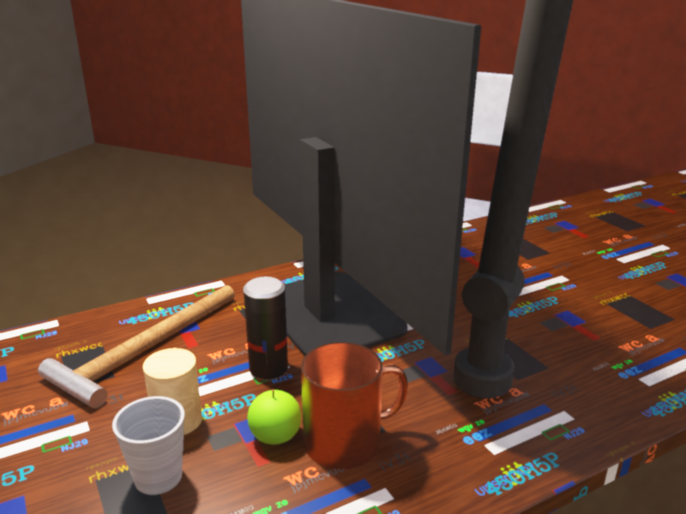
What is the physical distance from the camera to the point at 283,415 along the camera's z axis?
739 millimetres

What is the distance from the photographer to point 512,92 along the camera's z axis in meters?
0.689

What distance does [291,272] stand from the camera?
1151 millimetres

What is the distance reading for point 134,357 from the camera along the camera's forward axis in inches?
36.27

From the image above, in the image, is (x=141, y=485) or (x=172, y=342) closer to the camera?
(x=141, y=485)

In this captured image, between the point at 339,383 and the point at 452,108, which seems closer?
the point at 452,108

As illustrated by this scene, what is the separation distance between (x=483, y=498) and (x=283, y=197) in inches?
22.80

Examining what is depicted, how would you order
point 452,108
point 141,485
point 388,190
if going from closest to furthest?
point 452,108 → point 141,485 → point 388,190

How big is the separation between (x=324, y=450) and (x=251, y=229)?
2.296m

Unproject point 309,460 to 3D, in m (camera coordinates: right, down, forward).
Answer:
(-0.039, 0.232, 0.744)

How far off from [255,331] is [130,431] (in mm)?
199

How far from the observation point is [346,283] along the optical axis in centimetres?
109.7

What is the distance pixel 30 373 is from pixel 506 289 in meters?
0.641

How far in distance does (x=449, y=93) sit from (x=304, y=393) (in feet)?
1.154

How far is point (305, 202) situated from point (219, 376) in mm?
271

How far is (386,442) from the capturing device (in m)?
0.770

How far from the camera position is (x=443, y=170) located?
67.7 centimetres

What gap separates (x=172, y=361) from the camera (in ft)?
2.522

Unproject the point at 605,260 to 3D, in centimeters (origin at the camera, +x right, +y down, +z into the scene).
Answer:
(48.2, 0.7, 119.7)

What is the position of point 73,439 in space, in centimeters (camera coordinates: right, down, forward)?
(-32.0, 21.6, 77.4)

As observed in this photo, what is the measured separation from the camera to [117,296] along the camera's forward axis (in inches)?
94.94

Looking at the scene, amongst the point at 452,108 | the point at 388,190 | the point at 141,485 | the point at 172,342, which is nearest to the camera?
the point at 452,108
